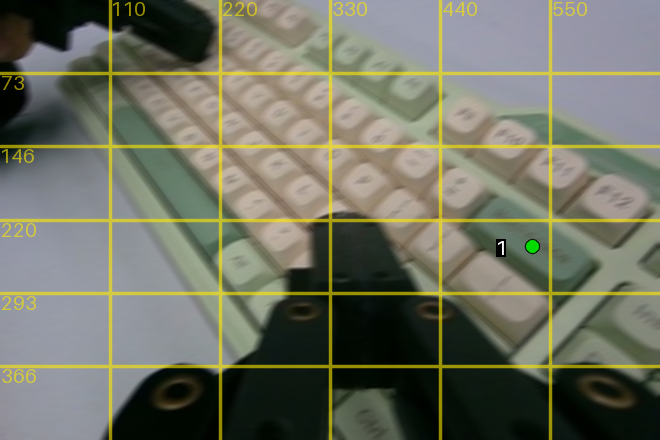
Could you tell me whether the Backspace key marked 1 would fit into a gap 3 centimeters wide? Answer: yes
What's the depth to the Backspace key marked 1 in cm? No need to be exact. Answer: 12
